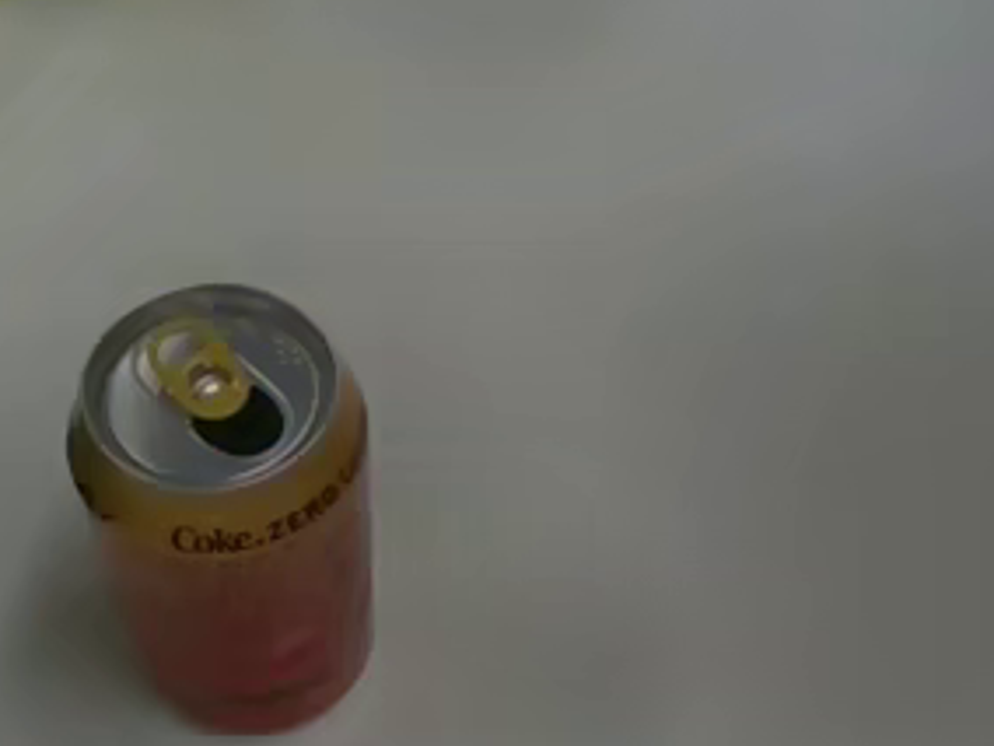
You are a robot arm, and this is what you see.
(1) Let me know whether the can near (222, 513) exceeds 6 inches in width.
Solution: no
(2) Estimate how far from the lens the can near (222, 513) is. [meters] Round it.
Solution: The camera is 0.28 meters from the can near (222, 513).
